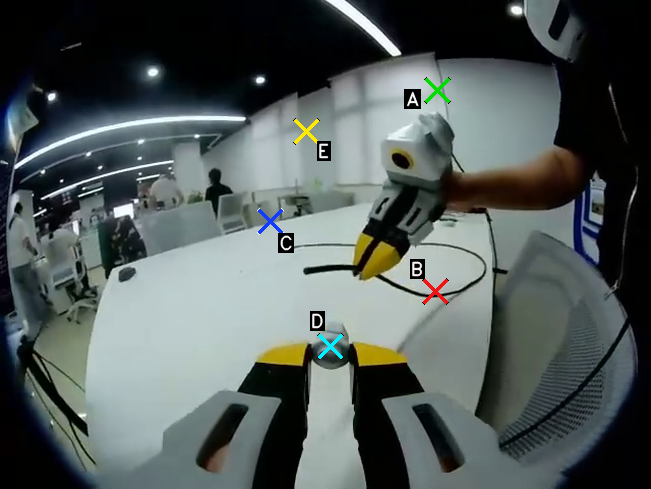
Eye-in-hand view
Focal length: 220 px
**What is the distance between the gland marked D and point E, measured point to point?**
3831 mm

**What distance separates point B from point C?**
3738 mm

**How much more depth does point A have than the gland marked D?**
1785 mm

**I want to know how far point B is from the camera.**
423 mm

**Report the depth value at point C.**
3871 mm

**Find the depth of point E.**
3324 mm

